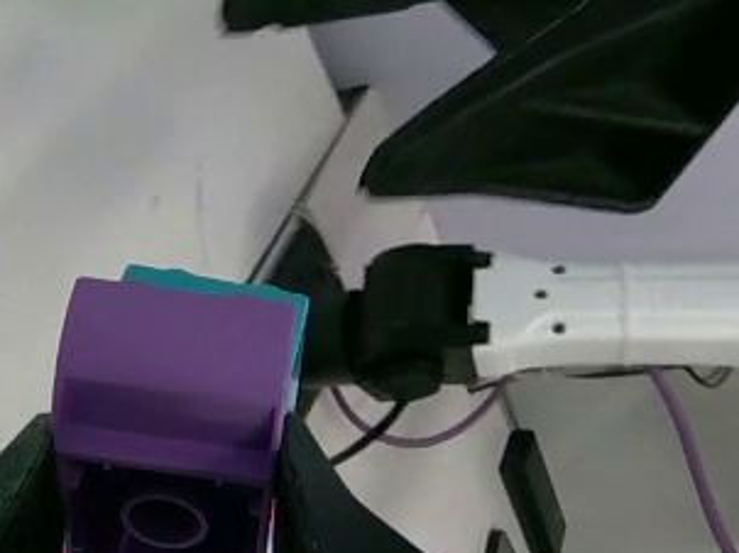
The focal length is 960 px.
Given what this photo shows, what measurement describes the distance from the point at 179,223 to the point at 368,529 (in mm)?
496

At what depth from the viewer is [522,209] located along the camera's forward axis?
0.894 meters

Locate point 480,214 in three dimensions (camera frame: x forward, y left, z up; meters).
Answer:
(0.908, -0.098, 0.056)

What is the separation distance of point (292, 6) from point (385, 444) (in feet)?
1.988

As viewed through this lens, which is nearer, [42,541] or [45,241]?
[42,541]

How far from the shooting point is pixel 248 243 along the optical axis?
2.125 feet

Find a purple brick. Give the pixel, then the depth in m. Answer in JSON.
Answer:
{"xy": [167, 439], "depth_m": 0.126}

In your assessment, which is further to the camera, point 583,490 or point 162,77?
point 583,490

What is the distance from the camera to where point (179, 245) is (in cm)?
57.6

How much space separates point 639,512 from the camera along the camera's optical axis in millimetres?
1121

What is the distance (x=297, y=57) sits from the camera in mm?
748

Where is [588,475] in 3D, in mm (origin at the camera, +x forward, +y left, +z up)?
(1125, -243, -226)

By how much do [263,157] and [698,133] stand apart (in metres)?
0.482

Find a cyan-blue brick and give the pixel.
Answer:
[211,285]

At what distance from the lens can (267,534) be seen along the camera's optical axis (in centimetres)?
13.5

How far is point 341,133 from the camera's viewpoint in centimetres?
79.4

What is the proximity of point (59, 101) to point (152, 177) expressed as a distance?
82 mm

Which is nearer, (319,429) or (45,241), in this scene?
(45,241)

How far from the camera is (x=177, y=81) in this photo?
59.8 cm
